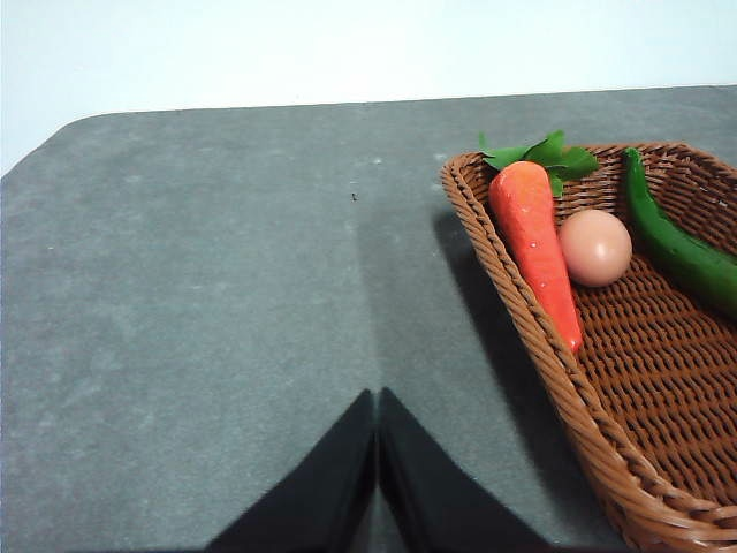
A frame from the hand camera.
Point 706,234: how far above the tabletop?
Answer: About 1 inch.
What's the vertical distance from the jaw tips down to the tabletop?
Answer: About 5 inches.
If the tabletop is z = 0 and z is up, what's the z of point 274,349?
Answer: About 0 inches.
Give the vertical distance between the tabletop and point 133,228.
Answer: About 0 inches.
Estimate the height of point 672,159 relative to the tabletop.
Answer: About 2 inches.
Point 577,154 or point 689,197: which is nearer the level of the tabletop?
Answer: Point 689,197.
